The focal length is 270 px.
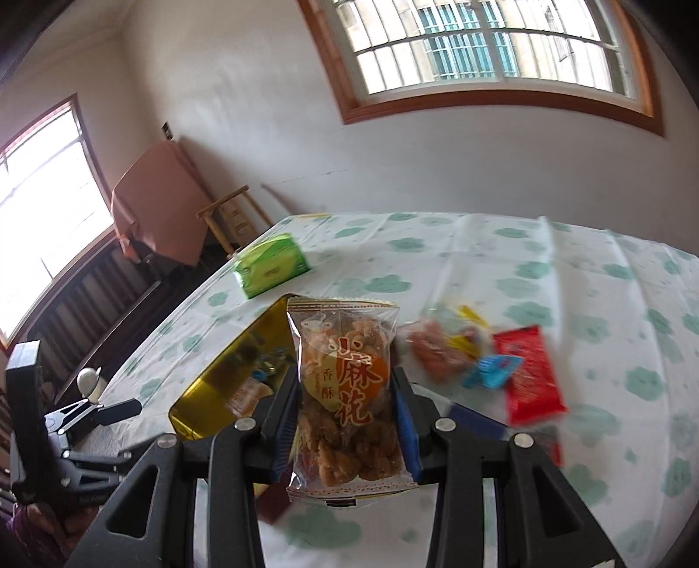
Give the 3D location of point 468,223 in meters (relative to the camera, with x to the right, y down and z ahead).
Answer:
(0.244, -0.155, 0.473)

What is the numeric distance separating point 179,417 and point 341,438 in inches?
10.88

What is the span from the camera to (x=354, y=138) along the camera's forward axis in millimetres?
1147

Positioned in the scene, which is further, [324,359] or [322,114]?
[322,114]

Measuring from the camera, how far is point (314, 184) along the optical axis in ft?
4.793

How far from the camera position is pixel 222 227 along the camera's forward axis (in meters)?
1.639

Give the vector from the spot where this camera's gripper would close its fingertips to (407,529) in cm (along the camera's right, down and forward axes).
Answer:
(4.9, 14.5, 2.3)

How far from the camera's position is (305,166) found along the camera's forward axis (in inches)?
55.28

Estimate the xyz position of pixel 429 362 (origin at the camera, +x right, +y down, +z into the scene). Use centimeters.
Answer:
(8.6, 6.1, 25.8)

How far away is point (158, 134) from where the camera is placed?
1826 millimetres

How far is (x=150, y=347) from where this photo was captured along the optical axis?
0.476 metres

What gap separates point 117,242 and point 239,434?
287.1 centimetres

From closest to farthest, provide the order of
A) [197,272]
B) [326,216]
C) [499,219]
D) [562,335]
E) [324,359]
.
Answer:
[324,359] → [562,335] → [499,219] → [326,216] → [197,272]

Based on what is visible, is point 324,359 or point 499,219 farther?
point 499,219

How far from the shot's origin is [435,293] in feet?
1.160

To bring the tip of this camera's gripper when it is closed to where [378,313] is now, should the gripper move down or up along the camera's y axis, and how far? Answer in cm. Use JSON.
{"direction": "up", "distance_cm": 3.1}

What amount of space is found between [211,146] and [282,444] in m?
2.250

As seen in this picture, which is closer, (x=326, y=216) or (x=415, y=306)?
(x=415, y=306)

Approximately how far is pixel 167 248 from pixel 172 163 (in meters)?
0.756

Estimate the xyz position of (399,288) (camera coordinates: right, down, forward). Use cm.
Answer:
(8.1, -1.9, 38.5)

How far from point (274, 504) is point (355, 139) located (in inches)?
54.12

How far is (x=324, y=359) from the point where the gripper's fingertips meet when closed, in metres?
0.025

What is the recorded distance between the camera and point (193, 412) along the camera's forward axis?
28.2 centimetres

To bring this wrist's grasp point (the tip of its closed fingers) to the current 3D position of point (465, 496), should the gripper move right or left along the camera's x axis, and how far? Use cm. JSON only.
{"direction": "right", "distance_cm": 2.8}

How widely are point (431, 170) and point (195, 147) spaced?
1924mm

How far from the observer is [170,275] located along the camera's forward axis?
2016mm

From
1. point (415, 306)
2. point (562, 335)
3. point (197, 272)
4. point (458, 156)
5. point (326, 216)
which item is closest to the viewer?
point (562, 335)
